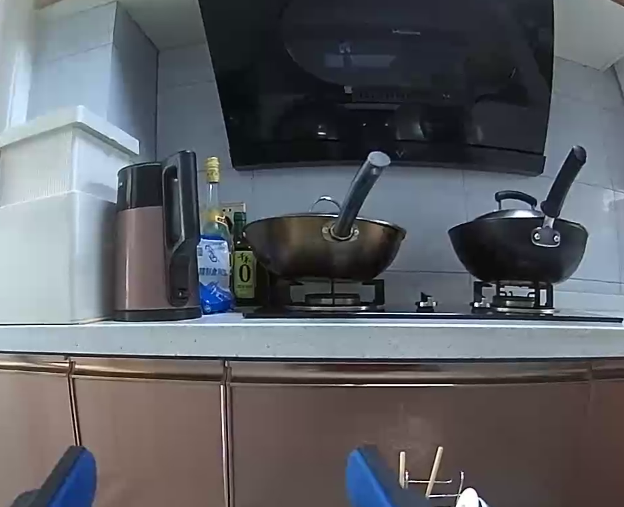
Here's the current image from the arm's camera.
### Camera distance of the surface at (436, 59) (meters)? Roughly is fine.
0.81 m

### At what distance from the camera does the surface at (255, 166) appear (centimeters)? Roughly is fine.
111 cm

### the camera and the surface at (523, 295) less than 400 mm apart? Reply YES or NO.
NO

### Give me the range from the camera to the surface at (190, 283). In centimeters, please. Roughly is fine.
62 cm

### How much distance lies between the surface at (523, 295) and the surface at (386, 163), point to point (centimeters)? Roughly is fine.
55 cm

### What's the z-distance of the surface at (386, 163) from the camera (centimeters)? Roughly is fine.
50 cm

